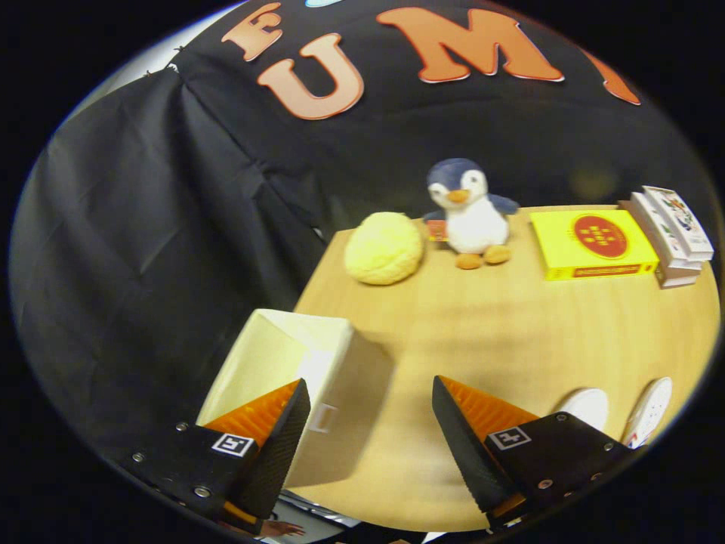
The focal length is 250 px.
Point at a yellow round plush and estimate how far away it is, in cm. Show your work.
Location: (383, 250)
Edge pixels: (345, 248), (422, 248)
Size in the image = 422 − 345 = 77 px
Real size ≈ 14.6 cm
Distance from the camera = focal length × real size / size in the image = 250 × 14.6 / 77 = 47.4 cm
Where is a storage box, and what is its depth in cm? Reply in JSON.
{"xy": [292, 346], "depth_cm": 43.3}
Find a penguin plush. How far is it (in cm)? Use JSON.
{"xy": [473, 210], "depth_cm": 37.8}
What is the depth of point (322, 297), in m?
0.590
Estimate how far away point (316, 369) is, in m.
0.429
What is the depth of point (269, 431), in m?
0.082
